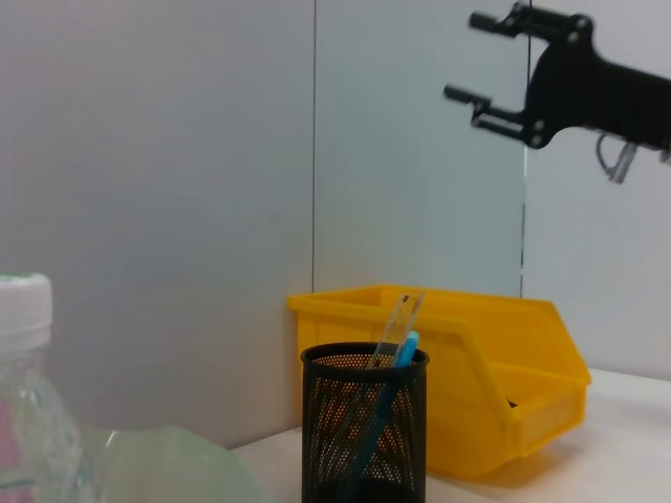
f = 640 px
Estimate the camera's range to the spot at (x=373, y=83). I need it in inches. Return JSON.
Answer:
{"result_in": 25.4}
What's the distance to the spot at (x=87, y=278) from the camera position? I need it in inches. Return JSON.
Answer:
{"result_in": 17.2}
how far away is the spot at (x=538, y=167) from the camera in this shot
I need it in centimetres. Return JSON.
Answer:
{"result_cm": 87.2}
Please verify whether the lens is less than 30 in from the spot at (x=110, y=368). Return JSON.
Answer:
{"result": true}
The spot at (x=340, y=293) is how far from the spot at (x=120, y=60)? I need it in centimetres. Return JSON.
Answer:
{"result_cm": 28.4}
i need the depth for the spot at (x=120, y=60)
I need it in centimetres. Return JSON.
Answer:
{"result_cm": 44.7}
